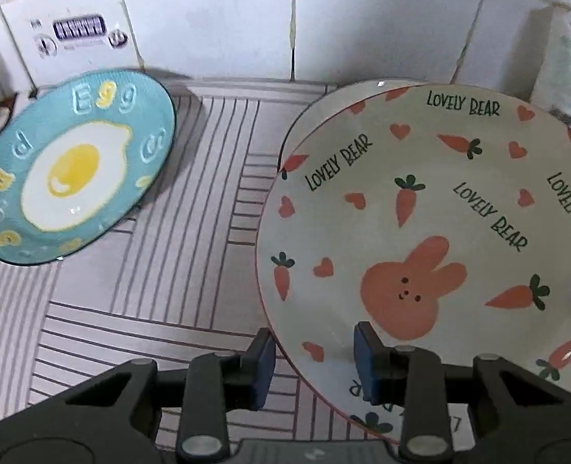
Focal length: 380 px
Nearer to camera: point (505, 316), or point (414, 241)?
Point (505, 316) is closer to the camera.
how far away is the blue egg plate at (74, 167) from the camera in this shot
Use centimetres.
Approximately 28.2 centimeters.
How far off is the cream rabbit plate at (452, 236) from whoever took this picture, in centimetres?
That's 18.4 centimeters.
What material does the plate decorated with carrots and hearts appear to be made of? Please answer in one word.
Ceramic
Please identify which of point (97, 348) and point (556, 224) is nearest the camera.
It looks like point (556, 224) is nearer.
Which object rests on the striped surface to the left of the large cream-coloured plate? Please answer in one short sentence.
A blue plate with a fried egg design rests to the left of the large cream-coloured plate.
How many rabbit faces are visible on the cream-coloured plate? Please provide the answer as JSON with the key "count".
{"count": 1}
